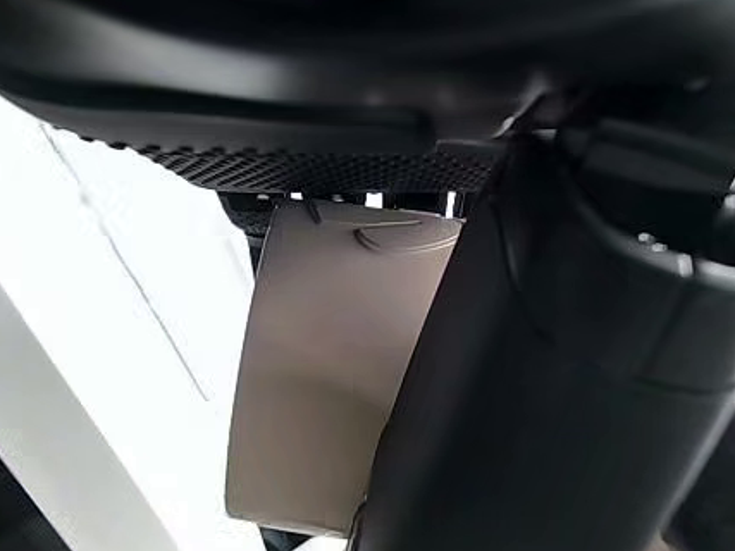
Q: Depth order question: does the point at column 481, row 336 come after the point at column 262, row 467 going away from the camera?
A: no
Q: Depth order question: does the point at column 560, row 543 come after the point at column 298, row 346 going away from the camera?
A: no
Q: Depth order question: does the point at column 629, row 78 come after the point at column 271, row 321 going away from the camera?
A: no
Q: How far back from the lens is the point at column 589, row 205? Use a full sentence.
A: The photo places the point at column 589, row 205 at a depth of 5.4 centimeters.
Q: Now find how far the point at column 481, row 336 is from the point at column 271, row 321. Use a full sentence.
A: The distance of the point at column 271, row 321 from the point at column 481, row 336 is about 5.6 centimeters.
